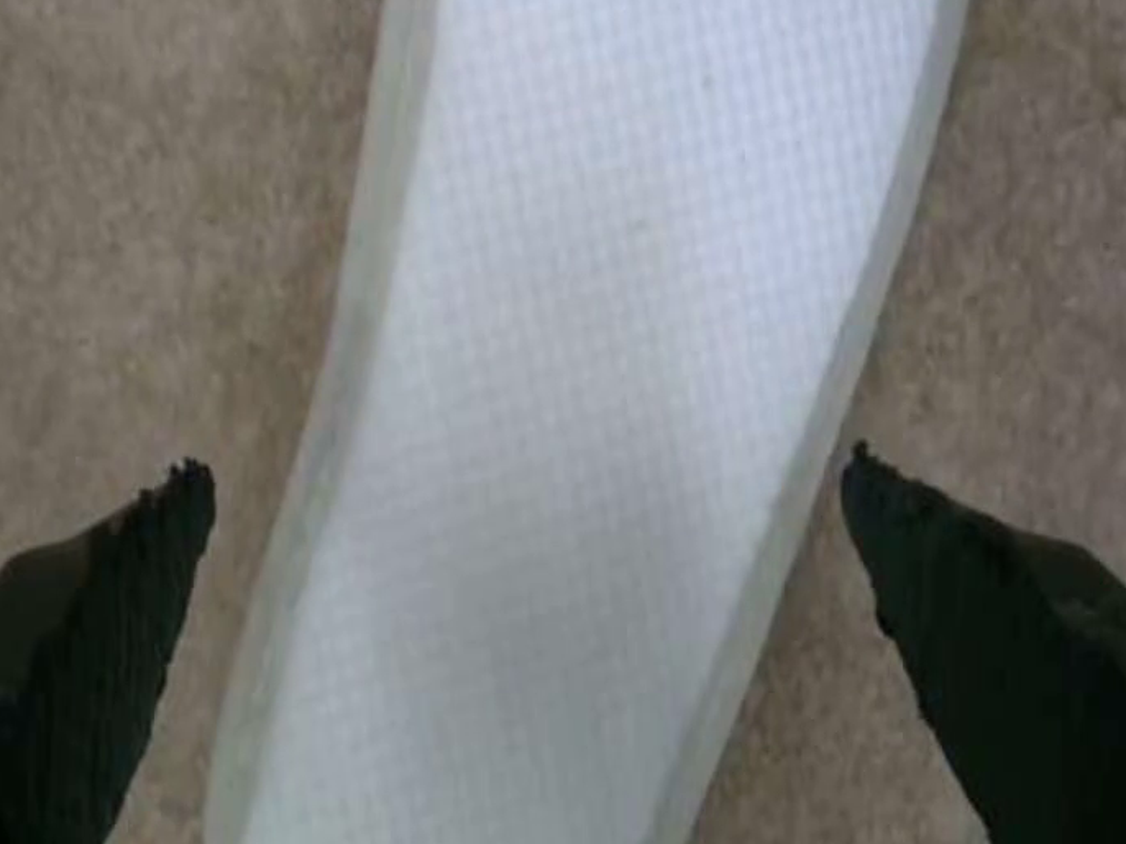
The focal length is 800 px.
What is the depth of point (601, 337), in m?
0.14
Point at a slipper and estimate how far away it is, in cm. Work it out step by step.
Location: (601, 447)
Edges: (317, 389), (814, 499)
Span in pixels = sqrt((814 - 317)**2 + (499 - 389)**2) = 509 px
Actual span ~ 9.2 cm
Distance = focal length * actual span / span in pixels = 800 * 9.2 / 509 = 14.5 cm
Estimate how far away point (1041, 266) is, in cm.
15.4
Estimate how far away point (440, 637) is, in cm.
14.0
